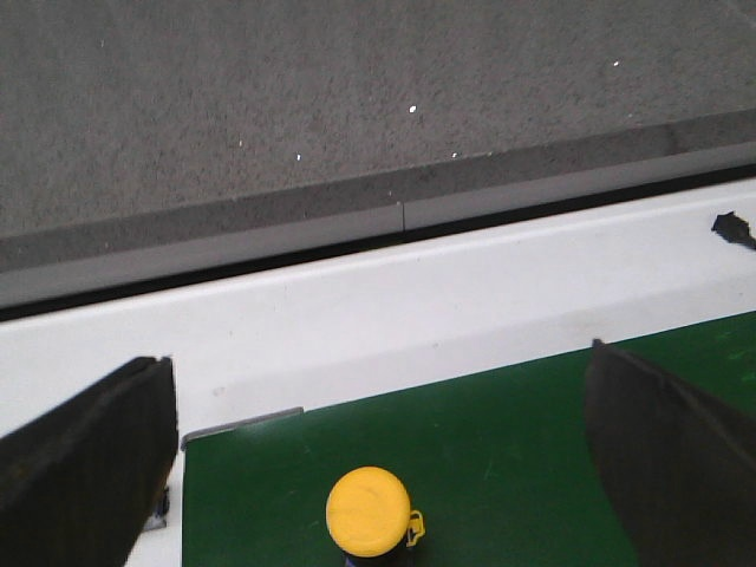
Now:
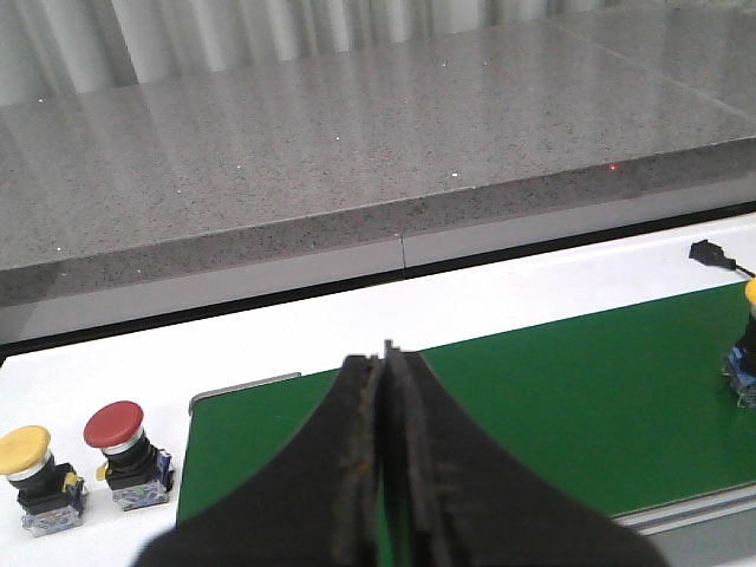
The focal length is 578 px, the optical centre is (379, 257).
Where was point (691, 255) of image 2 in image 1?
[714, 228]
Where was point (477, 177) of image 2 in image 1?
[494, 139]
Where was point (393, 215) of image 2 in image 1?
[397, 183]
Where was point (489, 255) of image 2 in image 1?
[499, 217]
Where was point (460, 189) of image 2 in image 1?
[473, 156]
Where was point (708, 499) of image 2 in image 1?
out of view
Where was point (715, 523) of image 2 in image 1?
out of view
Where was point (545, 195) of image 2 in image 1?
[568, 160]
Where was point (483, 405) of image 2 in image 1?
[502, 462]
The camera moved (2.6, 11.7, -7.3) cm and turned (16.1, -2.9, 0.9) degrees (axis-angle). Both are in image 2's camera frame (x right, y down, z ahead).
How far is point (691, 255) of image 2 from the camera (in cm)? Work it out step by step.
In image 1: (714, 228)
Lens distortion: small
Without the rotation = (714, 228) rotated by (-16.1, 2.9, -0.9) degrees = (764, 389)
Shift in y = 389 - 255 = 134 px
Pixels from centre = 389 - 257 = 132 px
Depth = (focal length * move down - pixels from centre * move ahead) / shift = (578 * 11.7 - 132 * (-7.3)) / 134 = (6762.6 - (-963.6)) / 134 = 7726.2 / 134 = 57.7 cm
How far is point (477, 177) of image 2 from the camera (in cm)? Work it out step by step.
In image 1: (494, 139)
Lens distortion: small
Without the rotation = (494, 139) rotated by (-16.1, 2.9, -0.9) degrees = (522, 301)
Shift in y = 301 - 177 = 124 px
Pixels from centre = 301 - 257 = 44 px
Depth = (focal length * move down - pixels from centre * move ahead) / shift = (578 * 11.7 - 44 * (-7.3)) / 124 = (6762.6 - (-321.2)) / 124 = 7083.8 / 124 = 57.1 cm
